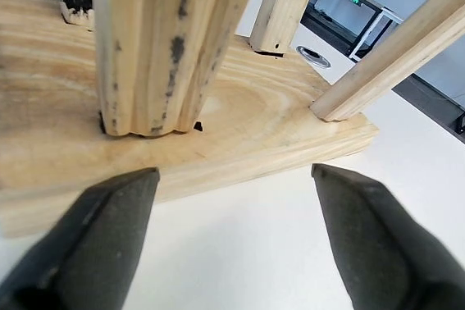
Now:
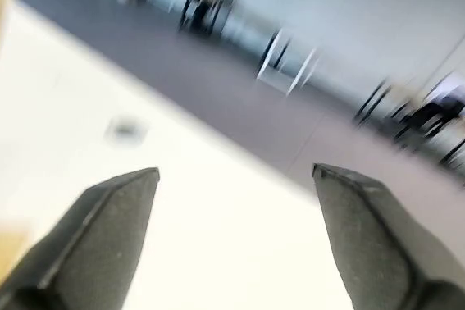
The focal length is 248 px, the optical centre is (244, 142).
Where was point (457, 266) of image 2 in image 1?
on the gripper
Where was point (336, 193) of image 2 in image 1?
on the gripper
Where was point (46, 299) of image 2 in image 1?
on the gripper
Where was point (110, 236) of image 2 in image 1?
on the gripper
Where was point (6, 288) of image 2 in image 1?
on the gripper
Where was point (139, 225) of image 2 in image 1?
on the gripper
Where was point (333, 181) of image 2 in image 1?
on the gripper
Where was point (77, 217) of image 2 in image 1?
on the gripper
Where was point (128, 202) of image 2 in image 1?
on the gripper
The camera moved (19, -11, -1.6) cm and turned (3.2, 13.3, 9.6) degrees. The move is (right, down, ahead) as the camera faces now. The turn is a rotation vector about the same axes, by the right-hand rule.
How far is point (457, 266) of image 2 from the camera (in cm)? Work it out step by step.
In image 1: it moves with the camera, so can't triangulate
Depth ≈ 5.2 cm
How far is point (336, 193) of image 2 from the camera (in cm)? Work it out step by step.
In image 1: it moves with the camera, so can't triangulate
Depth ≈ 8.3 cm
